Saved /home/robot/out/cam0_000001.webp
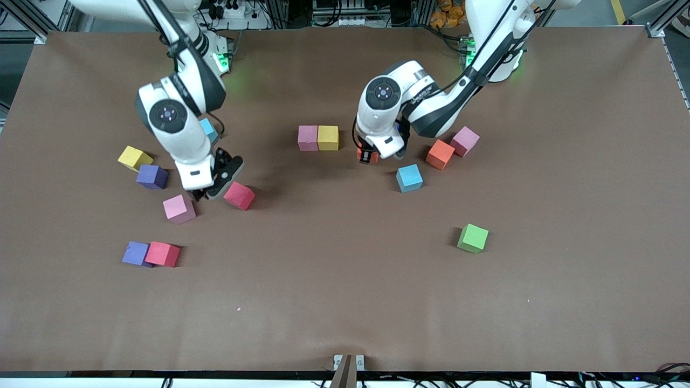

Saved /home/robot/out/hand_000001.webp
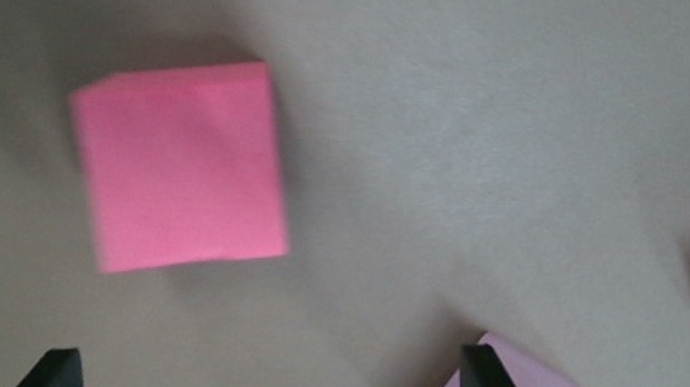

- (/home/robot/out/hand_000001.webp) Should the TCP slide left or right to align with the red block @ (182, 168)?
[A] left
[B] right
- A
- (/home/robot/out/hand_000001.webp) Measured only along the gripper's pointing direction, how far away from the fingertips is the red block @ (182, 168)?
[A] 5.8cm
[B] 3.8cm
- B
